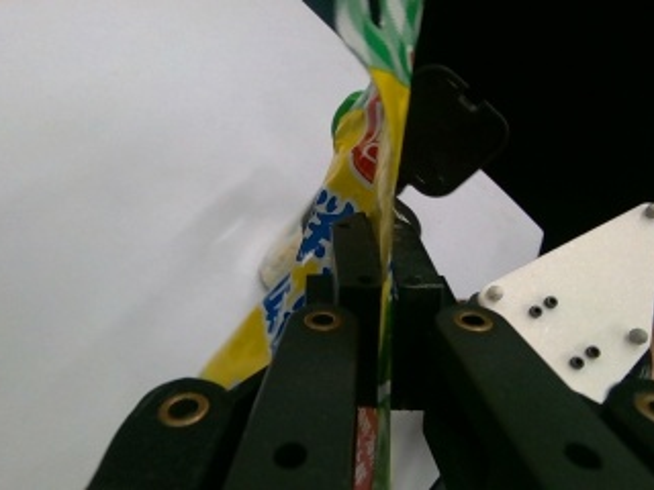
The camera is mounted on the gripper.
### How far away from the viewer does the point at (86,421) sit?
a. 5.5 in
b. 13.8 in
c. 8.7 in
c.

### Determine whether the point at (256,137) is positioned at a distance of less than 6 in from the camera.
a. Yes
b. No
b.

### How far away does the point at (92,241) sit from the point where this was shot?
a. 10.6 in
b. 6.0 in
a.

